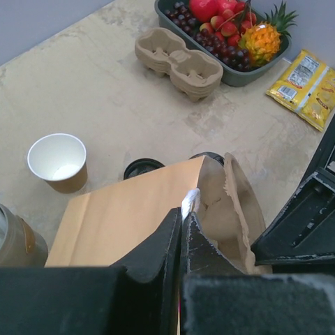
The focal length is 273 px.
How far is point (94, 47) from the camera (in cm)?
68.5
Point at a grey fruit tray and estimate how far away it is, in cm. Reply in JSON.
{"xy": [250, 74], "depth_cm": 65.2}
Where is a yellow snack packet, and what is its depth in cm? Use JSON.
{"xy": [310, 78], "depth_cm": 74.3}
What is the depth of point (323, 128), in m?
0.68
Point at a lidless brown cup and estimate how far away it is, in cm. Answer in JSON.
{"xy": [57, 161], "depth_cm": 47.7}
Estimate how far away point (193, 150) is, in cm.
59.6
